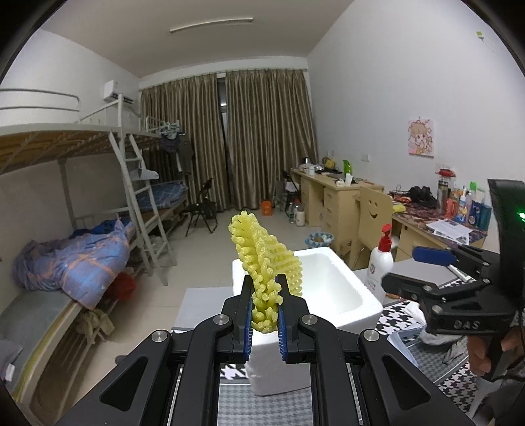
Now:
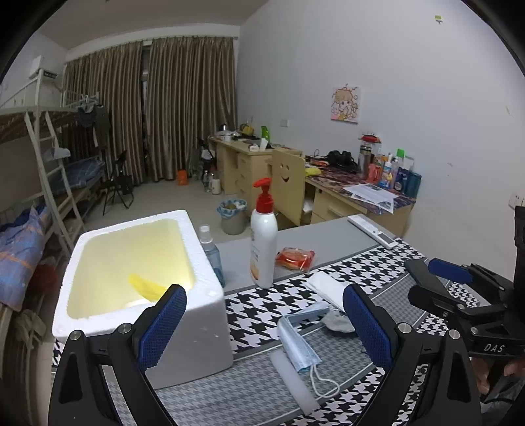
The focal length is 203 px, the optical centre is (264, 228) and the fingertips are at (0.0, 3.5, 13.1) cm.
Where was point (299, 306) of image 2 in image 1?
[400, 327]
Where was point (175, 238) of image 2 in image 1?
[326, 268]
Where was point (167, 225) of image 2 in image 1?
[315, 258]
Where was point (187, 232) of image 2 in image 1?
[339, 265]
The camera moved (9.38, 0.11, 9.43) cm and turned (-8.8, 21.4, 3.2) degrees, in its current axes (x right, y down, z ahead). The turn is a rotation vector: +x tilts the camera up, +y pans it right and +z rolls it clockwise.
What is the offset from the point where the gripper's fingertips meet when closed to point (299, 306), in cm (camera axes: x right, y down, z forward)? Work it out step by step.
Same point in image 1: (400, 327)
Lens distortion: too large to triangulate
Estimated depth ≈ 33.4 cm
Right of the camera ≈ 6.2 cm
Down from the camera ≈ 13.8 cm
From the fingertips = (right, down, depth) - fingertips = (6.2, 13.8, 33.4) - (0.0, 3.5, 13.1) = (6.2, 10.3, 20.3) cm
Between the fingers? no
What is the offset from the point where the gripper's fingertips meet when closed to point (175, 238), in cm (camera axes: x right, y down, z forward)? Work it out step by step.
Same point in image 1: (326, 268)
Lens distortion: too large to triangulate
Estimated depth ≈ 26.3 cm
Right of the camera ≈ -12.4 cm
Down from the camera ≈ 1.5 cm
From the fingertips = (right, down, depth) - fingertips = (-12.4, 1.5, 26.3) - (0.0, 3.5, 13.1) = (-12.4, -2.0, 13.2) cm
Between the fingers? no
